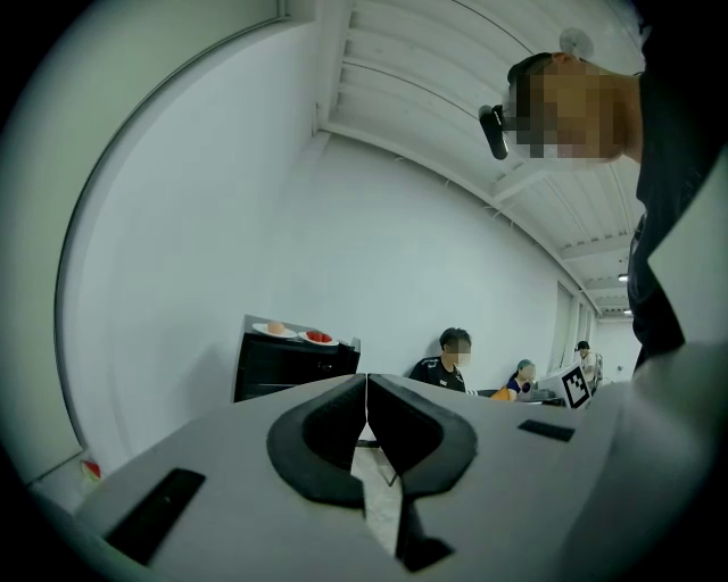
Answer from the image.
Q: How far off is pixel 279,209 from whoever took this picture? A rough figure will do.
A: That's 117cm.
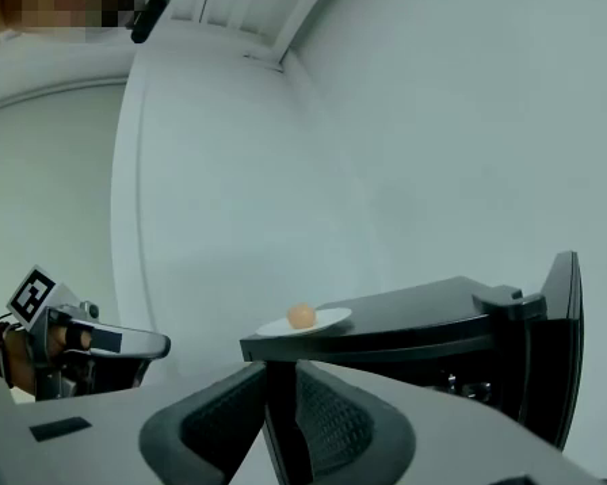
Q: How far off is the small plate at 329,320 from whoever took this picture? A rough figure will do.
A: That's 28cm.
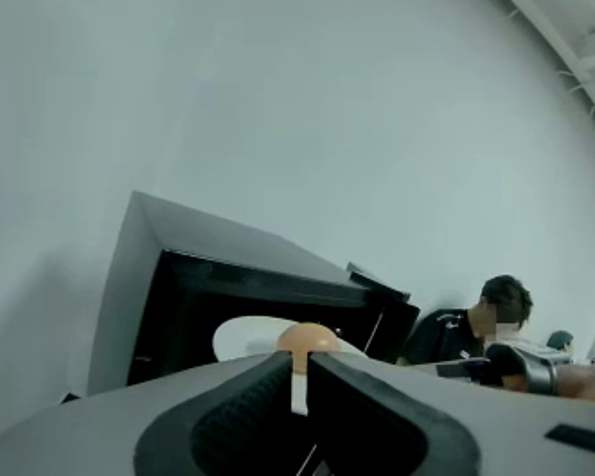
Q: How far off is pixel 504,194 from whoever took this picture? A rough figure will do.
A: That's 119cm.
